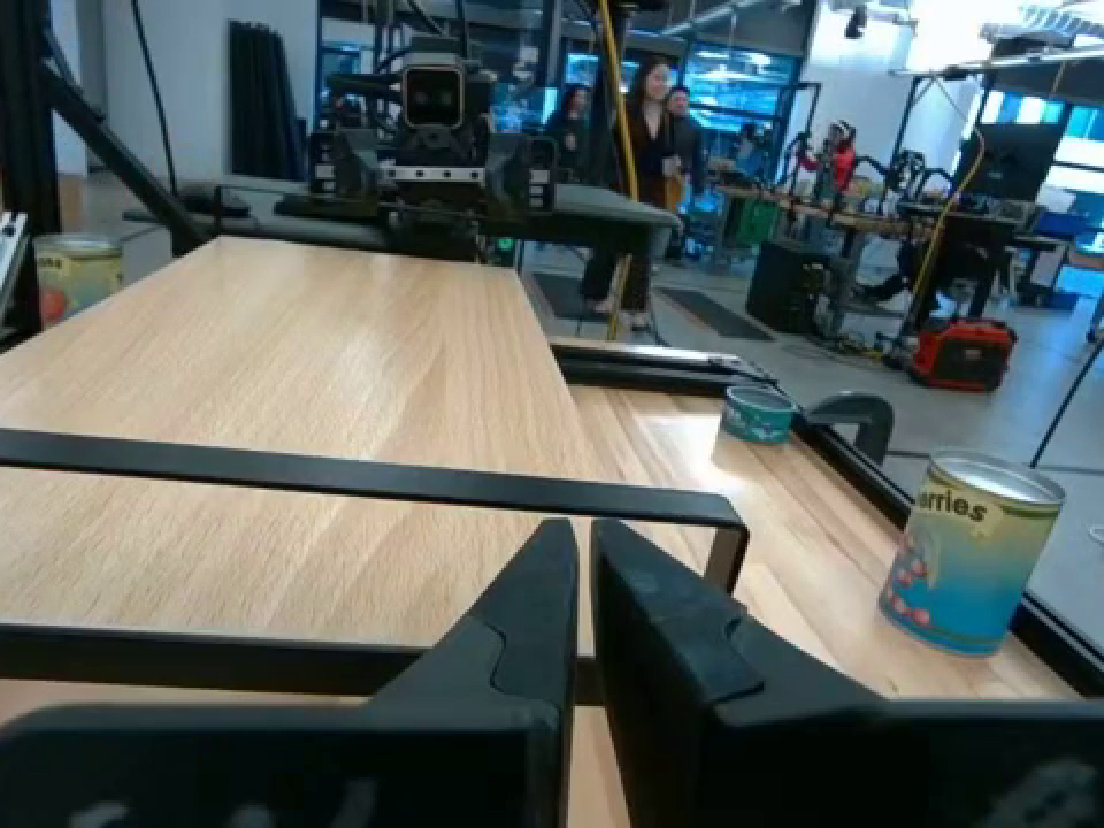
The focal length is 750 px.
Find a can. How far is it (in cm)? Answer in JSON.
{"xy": [987, 507], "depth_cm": 38.8}
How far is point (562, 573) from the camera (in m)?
0.09
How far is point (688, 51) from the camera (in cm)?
457.5
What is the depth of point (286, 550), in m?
0.16
